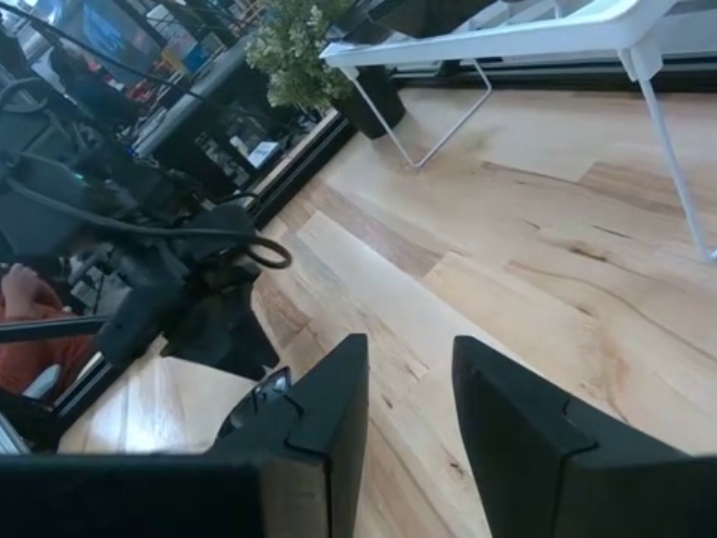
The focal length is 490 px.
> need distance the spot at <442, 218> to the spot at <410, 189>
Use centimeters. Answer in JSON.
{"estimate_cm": 8.7}
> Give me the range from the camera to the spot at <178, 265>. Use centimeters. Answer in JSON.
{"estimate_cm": 37.1}
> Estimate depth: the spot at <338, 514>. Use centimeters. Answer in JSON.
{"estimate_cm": 6.7}
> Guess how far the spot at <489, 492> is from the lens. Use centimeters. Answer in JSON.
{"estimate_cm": 8.4}
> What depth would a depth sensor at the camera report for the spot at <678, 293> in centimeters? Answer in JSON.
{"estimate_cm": 25.7}
